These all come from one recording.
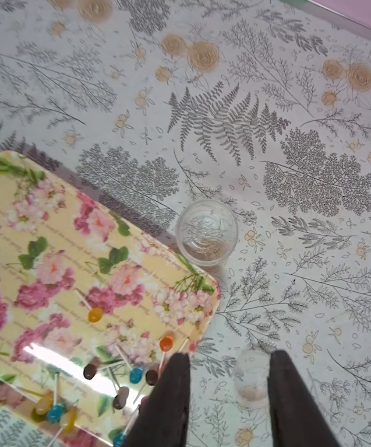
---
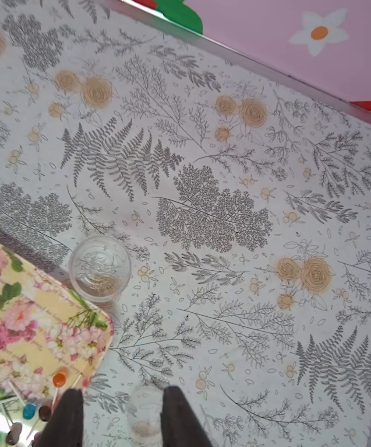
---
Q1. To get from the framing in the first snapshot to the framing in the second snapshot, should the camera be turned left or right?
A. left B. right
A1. B

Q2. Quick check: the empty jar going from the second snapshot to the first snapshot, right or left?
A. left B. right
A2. B

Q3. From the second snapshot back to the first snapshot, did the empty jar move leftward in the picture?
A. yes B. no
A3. B

